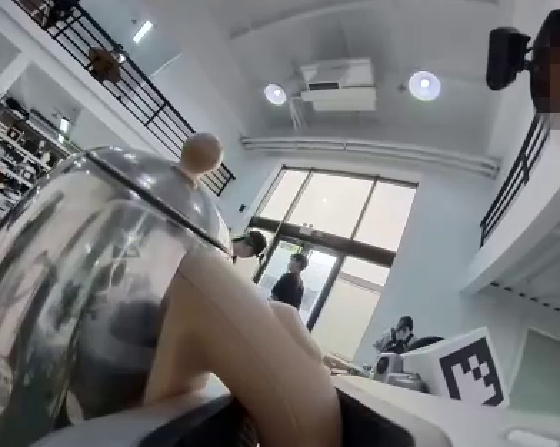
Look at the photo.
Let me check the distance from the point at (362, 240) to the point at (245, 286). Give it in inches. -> 166.4
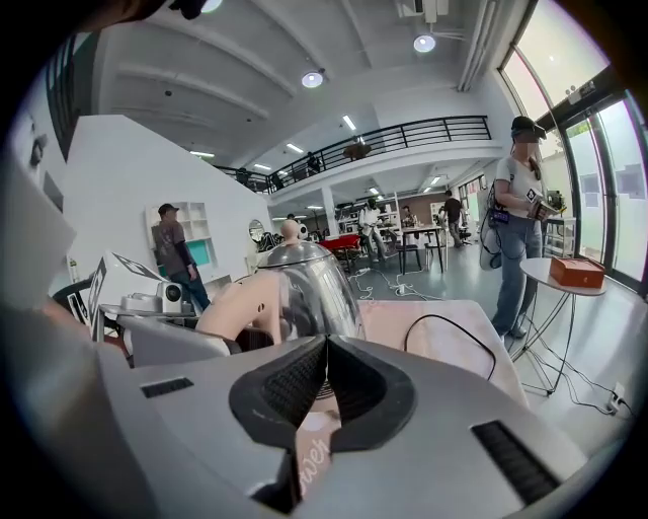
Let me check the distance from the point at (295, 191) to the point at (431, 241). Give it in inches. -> 168.9
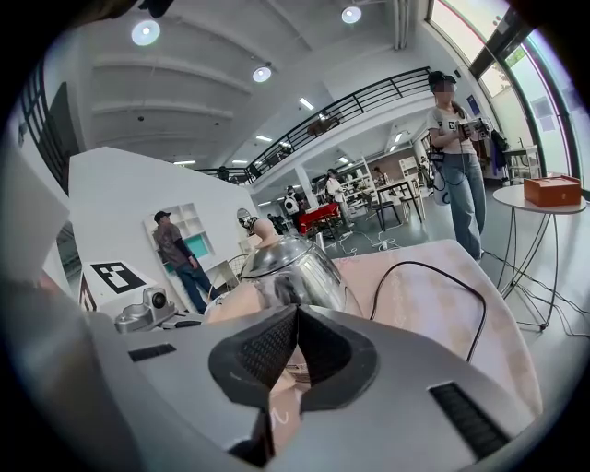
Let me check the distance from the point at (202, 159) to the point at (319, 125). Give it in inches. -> 191.3
